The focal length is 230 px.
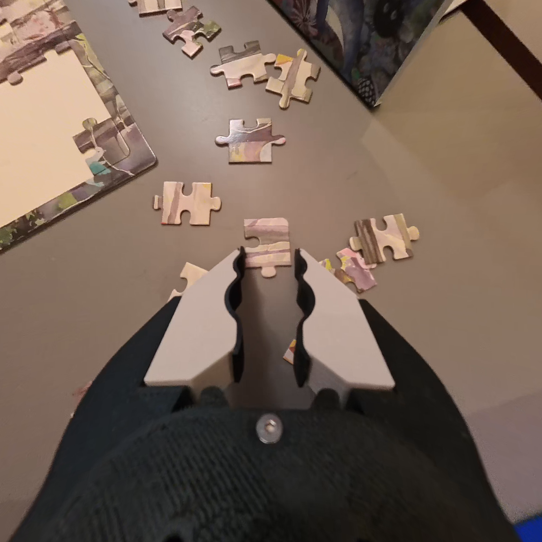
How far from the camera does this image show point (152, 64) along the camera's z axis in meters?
0.173

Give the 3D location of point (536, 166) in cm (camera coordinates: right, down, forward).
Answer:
(19.0, -7.4, 16.3)

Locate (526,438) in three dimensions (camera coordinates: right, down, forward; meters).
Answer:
(0.159, 0.105, 0.142)

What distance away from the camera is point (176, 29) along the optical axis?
0.573 ft

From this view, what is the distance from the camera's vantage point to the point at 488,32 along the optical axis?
0.576ft

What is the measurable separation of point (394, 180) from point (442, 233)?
50 mm

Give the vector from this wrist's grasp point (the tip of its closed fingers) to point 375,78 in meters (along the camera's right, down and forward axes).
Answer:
(0.070, -0.116, 0.001)

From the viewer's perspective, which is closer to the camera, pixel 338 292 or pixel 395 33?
pixel 338 292

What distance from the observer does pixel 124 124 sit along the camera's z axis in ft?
0.548

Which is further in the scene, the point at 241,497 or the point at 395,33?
the point at 395,33

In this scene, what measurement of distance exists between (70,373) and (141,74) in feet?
0.716

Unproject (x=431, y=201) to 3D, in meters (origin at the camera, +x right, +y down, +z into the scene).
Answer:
(0.113, -0.049, 0.160)

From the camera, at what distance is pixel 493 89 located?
6.69 inches

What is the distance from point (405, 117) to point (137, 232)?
0.692ft

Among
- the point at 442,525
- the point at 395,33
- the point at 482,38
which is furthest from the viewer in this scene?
the point at 482,38

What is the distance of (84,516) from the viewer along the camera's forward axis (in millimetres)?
39

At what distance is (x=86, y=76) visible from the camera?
171mm

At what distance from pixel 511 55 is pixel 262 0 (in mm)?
196

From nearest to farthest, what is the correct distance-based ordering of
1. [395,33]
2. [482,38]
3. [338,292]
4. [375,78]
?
1. [338,292]
2. [395,33]
3. [375,78]
4. [482,38]

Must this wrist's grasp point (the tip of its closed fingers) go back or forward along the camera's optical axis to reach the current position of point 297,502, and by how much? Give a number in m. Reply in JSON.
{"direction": "back", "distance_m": 0.113}

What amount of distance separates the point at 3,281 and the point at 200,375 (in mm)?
184

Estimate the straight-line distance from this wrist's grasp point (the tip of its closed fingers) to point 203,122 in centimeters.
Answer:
10.9

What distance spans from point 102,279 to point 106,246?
0.077 feet

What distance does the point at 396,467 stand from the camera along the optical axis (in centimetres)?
4.4

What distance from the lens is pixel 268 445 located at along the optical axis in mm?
47

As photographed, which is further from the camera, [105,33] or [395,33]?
[105,33]

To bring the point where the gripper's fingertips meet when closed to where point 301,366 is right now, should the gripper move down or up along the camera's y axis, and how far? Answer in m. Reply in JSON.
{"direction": "down", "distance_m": 0.047}
